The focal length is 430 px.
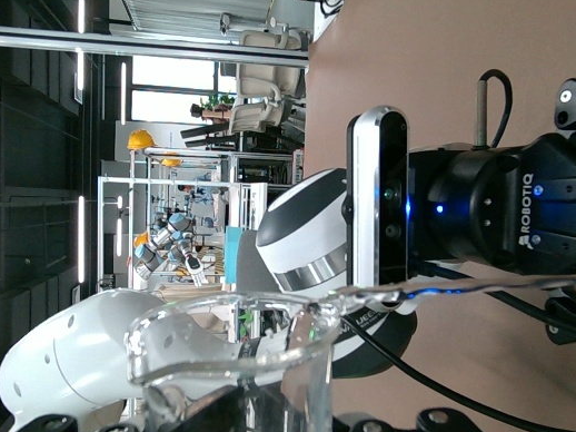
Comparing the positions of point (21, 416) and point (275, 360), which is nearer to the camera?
point (275, 360)

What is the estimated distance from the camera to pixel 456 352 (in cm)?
50.2

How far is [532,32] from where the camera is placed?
0.401 m

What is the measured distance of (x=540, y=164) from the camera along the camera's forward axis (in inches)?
7.79

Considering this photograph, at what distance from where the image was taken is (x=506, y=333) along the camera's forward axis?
1.384 ft

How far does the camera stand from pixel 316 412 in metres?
0.109

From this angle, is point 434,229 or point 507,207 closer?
point 507,207

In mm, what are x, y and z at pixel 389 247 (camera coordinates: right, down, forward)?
(53, 17, 223)

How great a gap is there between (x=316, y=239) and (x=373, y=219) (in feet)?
0.286

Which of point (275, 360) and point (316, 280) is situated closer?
point (275, 360)

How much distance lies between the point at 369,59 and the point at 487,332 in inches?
21.40

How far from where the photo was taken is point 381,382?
2.310 ft

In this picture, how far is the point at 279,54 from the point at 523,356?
1.044 meters

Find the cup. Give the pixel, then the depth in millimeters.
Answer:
(244,372), 100 millimeters

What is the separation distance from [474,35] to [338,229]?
33.6 cm

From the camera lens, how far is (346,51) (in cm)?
93.4

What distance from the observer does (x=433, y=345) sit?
55.2cm

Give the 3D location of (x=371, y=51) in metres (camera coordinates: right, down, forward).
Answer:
(0.152, -0.298, 0.790)
